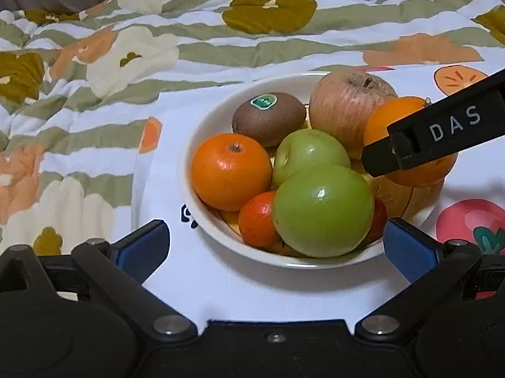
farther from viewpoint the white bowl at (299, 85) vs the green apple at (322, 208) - the white bowl
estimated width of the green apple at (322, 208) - 6 cm
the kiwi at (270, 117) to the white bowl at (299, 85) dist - 7 cm
